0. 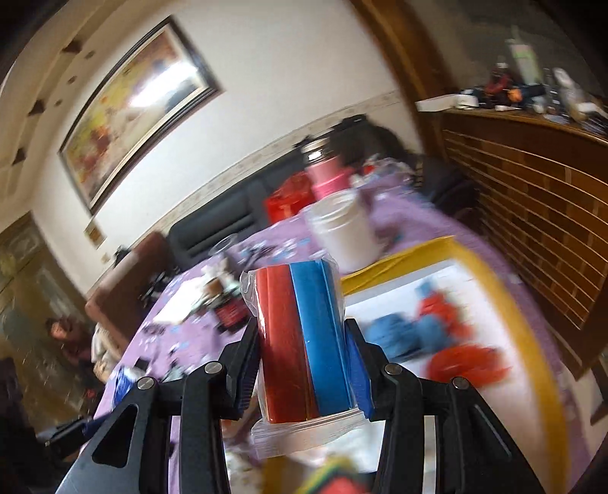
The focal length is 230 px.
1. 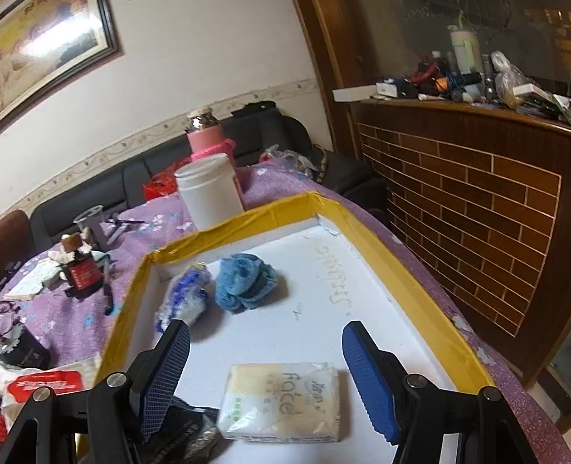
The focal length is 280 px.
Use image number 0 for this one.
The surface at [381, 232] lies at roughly 1.3 feet from the camera.
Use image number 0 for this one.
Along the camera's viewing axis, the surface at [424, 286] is 0.7 feet out.
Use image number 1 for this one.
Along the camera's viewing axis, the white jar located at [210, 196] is 1.2 feet out.
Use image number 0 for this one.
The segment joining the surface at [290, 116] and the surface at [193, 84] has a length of 2.7 feet.
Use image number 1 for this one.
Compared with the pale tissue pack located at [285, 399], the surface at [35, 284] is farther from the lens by 1.0 feet.
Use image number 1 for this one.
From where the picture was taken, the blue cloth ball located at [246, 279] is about 0.7 feet away.
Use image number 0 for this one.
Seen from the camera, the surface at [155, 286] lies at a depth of 4.9 feet.
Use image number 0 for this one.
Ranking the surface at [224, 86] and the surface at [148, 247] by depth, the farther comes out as the surface at [148, 247].
